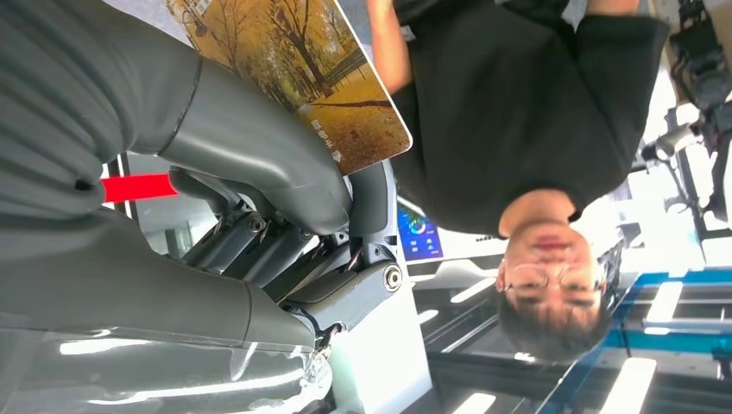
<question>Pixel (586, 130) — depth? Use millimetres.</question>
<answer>The depth is 551 millimetres.</answer>
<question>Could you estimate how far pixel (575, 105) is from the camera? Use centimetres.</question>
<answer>Depth: 54.9 centimetres.</answer>
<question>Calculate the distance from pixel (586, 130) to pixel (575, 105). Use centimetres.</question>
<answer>Roughly 4.1 centimetres in a straight line.</answer>
